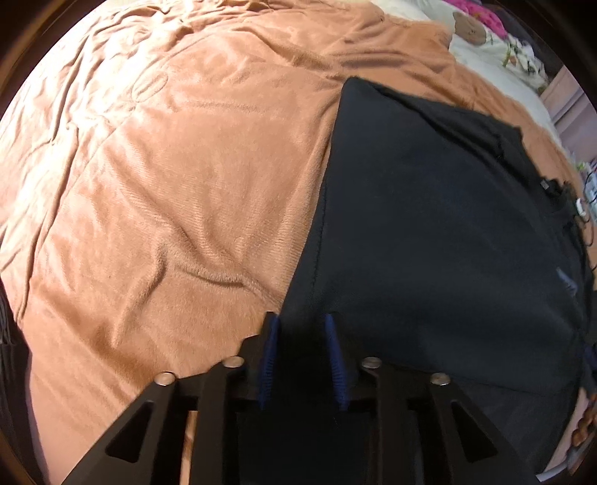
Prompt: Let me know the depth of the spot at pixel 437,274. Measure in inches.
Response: 5.3 in

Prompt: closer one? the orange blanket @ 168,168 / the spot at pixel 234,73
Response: The orange blanket @ 168,168

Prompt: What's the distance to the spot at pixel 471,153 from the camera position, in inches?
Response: 6.9 in

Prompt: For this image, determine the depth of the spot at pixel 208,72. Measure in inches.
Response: 7.2 in

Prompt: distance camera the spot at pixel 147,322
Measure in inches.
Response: 4.5 in

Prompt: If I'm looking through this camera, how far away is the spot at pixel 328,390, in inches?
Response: 4.3 in

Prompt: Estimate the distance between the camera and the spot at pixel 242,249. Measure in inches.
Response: 5.4 in

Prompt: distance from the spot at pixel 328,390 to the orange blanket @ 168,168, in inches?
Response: 7.6 in

